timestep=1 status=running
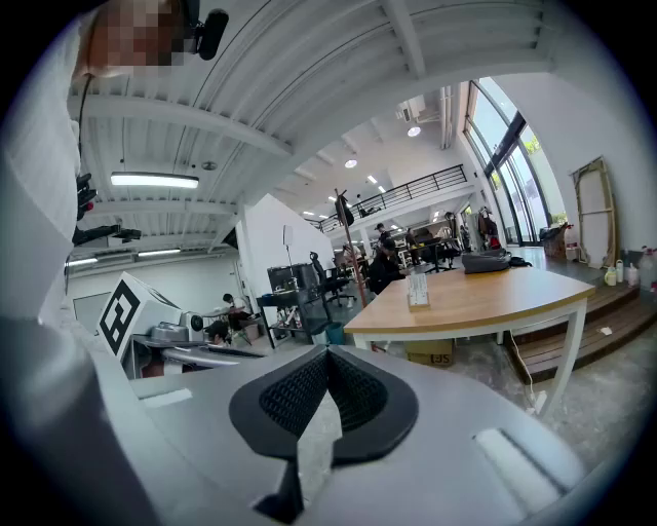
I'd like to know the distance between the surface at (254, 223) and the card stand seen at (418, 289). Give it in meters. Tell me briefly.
My estimate is 3.27 metres.
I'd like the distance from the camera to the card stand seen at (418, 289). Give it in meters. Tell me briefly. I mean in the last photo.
That's 0.67 metres.
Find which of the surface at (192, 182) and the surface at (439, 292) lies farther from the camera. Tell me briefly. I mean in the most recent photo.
That's the surface at (192, 182).
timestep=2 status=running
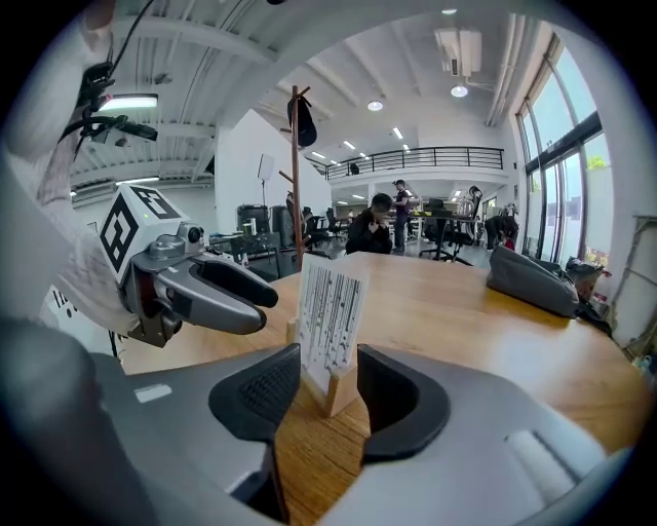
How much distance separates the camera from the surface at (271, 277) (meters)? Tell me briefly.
Estimated at 1.71 metres.
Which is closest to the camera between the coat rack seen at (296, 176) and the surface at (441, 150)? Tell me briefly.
The coat rack seen at (296, 176) is nearer.
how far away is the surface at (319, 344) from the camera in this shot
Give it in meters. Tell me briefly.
0.14 metres from the camera.
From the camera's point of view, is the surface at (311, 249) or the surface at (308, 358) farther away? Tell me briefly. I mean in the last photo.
Probably the surface at (311, 249).
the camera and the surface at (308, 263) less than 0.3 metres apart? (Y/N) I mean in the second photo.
Y.
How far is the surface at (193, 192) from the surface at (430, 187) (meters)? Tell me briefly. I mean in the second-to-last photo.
Best guess: 7.54 metres.
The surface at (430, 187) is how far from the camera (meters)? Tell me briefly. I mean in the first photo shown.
5.24 metres, roughly.
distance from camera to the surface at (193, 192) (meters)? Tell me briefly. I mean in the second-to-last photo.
Looks like 2.17 metres.
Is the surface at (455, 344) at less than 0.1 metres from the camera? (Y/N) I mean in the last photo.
N.
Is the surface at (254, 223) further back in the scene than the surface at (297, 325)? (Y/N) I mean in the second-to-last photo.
Y.
